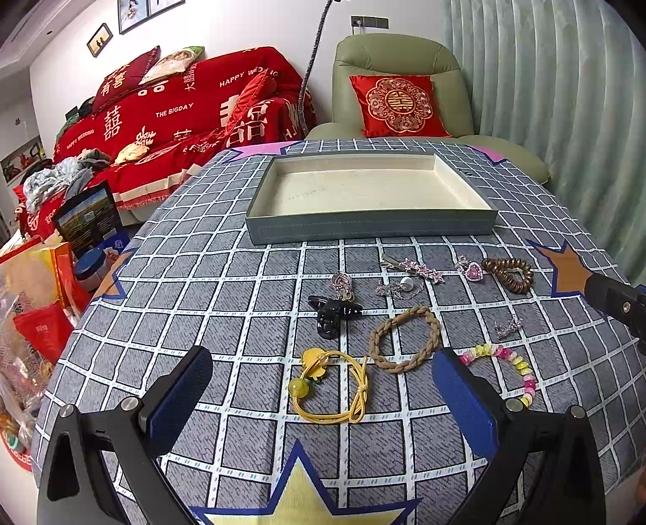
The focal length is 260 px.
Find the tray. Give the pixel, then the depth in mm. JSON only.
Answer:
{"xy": [370, 227], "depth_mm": 269}

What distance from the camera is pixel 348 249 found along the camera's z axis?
26.5 cm

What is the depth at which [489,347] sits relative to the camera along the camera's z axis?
0.161 meters

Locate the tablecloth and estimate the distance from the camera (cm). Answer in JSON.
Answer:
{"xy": [233, 305], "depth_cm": 21.9}

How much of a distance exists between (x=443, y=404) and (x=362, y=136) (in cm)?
102.7

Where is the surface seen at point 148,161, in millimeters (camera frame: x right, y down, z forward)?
(-892, -529, 1058)

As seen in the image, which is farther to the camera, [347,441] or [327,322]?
[327,322]

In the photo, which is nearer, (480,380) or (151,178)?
(480,380)

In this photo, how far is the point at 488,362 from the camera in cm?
15.8

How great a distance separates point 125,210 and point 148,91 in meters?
0.922

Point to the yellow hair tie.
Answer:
(333, 385)

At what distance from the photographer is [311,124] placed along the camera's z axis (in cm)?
147.6

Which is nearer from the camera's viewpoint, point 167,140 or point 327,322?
point 327,322

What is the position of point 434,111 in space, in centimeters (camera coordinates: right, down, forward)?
(52.5, -71.4, 100.9)

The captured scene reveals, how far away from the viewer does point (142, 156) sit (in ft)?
4.213

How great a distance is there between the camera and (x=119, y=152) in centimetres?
138.6

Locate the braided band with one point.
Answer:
(404, 340)

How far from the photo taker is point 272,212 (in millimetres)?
329

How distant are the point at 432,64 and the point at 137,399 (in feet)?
5.353

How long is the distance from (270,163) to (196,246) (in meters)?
0.190

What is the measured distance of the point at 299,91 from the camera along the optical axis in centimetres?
136.8
